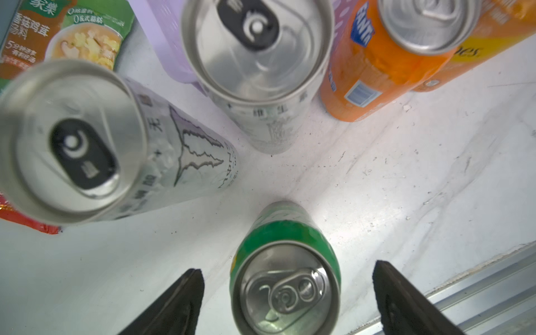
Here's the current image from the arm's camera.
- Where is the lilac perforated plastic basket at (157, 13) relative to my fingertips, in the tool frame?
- left: 8.2 cm, up: 11.9 cm and forward: 9.7 cm
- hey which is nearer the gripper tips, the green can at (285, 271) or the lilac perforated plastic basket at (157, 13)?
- the green can
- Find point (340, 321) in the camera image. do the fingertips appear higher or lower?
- higher
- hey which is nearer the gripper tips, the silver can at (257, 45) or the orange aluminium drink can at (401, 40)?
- the silver can
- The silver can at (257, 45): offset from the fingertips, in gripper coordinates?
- left: 0.7 cm, up: 9.4 cm and forward: 1.5 cm
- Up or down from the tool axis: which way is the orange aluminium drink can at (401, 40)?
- up
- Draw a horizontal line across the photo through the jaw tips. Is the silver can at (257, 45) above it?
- yes
